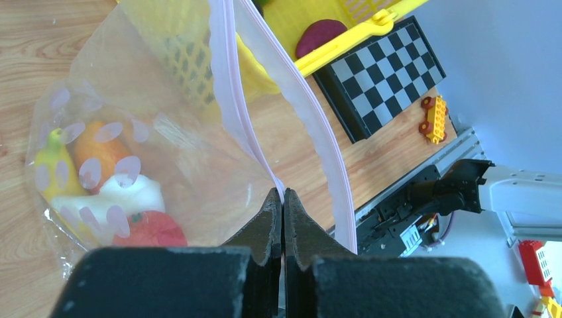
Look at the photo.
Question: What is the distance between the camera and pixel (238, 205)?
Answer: That's 15.8 in.

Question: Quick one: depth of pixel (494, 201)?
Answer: About 17.0 in from the camera.

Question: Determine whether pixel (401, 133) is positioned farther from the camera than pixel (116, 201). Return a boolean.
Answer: true

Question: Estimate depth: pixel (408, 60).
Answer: Roughly 23.4 in.

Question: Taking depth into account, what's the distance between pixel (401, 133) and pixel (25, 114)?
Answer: approx 23.7 in

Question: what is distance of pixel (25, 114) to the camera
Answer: Close to 12.4 in.

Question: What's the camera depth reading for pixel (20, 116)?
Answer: 12.3 in or so.

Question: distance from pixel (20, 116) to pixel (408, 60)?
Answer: Straight line: 25.1 in.

